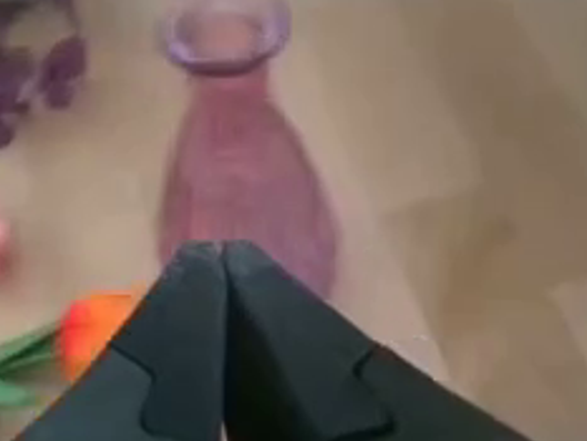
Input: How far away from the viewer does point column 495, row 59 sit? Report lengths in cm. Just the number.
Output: 39.4
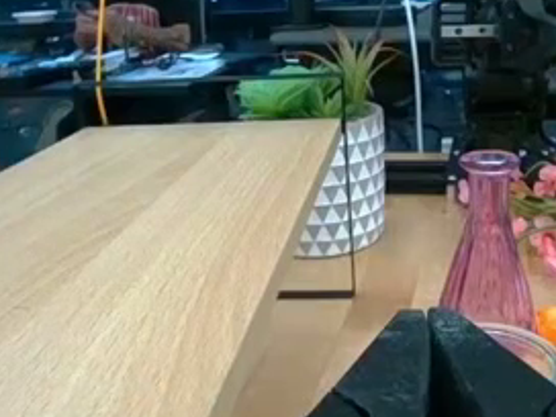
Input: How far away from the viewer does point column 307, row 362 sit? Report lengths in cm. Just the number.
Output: 45.4
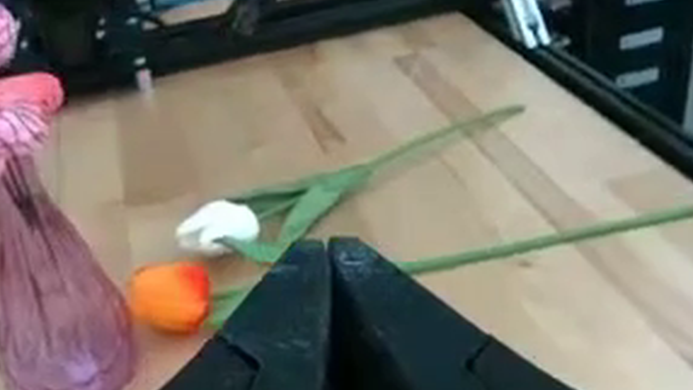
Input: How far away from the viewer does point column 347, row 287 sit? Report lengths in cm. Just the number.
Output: 9.0
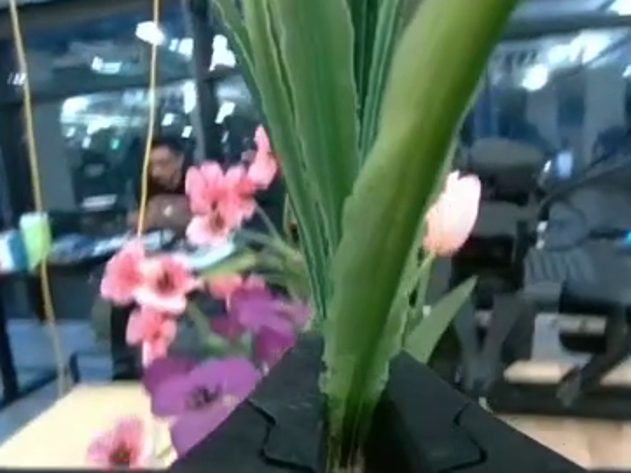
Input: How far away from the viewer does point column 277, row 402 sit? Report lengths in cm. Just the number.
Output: 7.4
